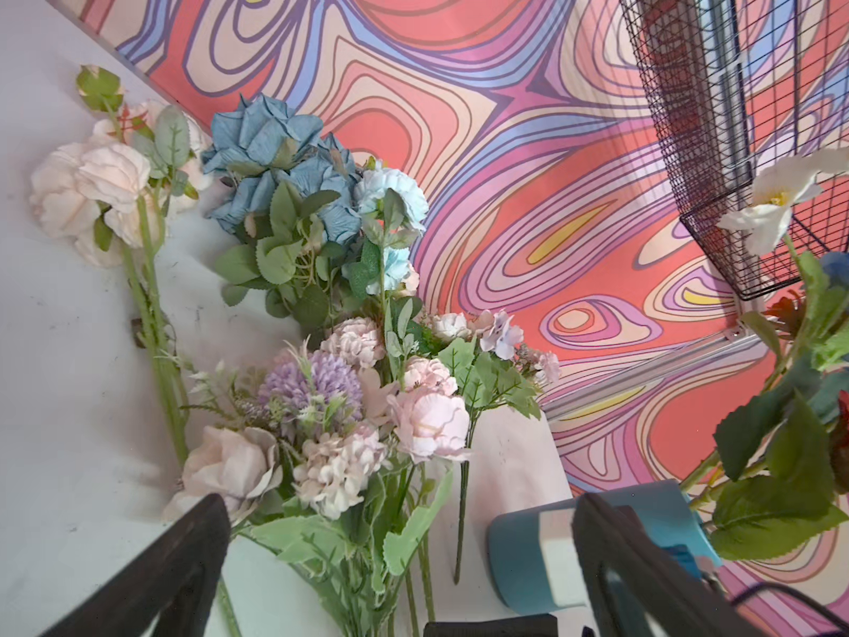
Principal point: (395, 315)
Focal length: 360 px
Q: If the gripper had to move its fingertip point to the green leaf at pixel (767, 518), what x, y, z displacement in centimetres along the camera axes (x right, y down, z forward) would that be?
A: [29.0, 10.2, 18.6]
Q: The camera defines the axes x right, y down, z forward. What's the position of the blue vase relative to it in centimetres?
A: [24.9, 17.1, 34.4]
